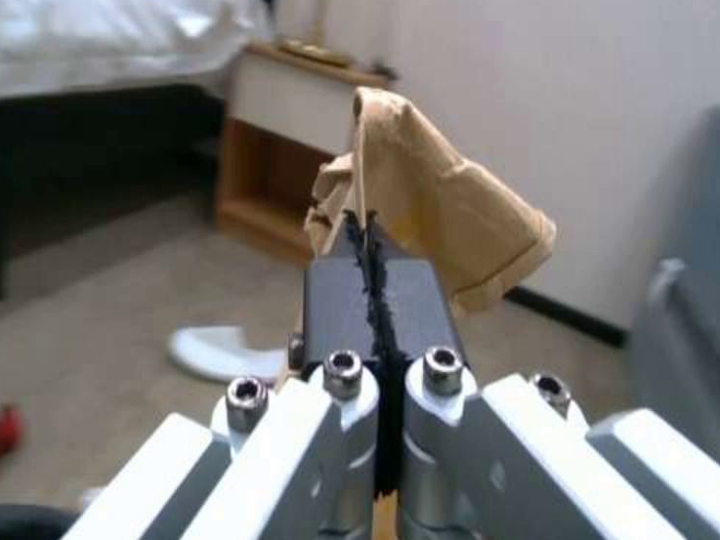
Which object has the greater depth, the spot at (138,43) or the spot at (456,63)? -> spot at (456,63)
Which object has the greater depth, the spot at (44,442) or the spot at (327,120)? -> spot at (327,120)
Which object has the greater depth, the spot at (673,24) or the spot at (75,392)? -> spot at (673,24)
